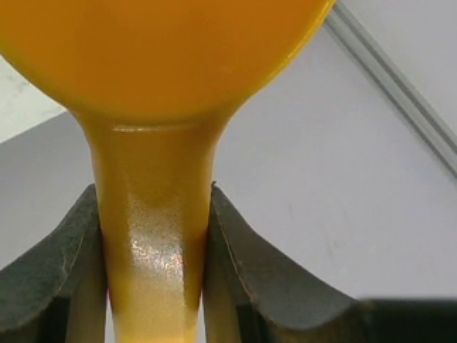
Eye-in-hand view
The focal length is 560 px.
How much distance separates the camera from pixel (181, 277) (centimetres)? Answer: 12.0 centimetres.
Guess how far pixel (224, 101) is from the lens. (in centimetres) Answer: 8.9 centimetres.
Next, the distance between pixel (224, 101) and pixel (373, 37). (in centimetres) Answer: 72.5 centimetres.
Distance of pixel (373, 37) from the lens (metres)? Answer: 0.765 metres.
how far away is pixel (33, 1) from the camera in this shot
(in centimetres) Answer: 7.6 centimetres.
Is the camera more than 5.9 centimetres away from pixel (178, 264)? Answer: Yes.
